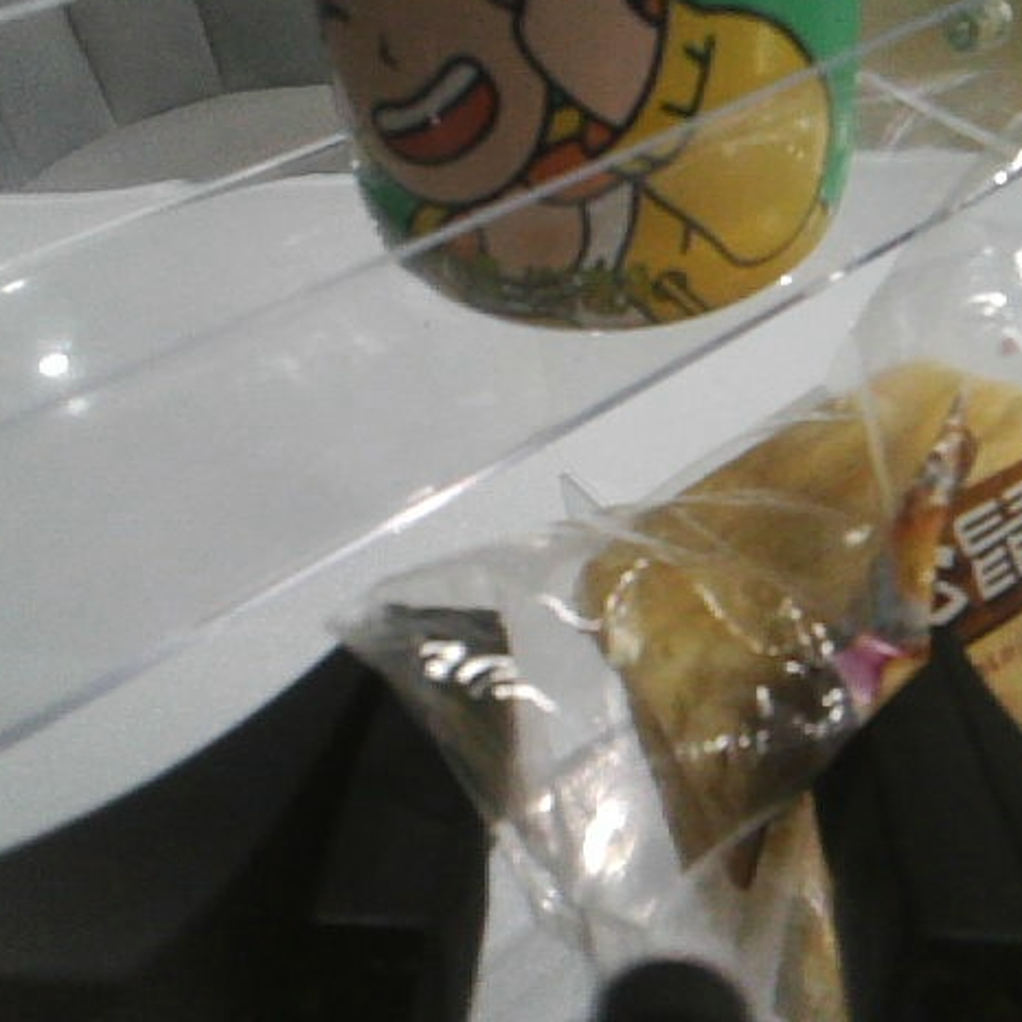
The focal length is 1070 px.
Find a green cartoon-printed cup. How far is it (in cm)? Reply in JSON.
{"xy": [604, 121], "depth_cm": 10.8}
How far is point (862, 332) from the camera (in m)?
0.150
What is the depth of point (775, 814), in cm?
10.1
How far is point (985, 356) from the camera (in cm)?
14.7
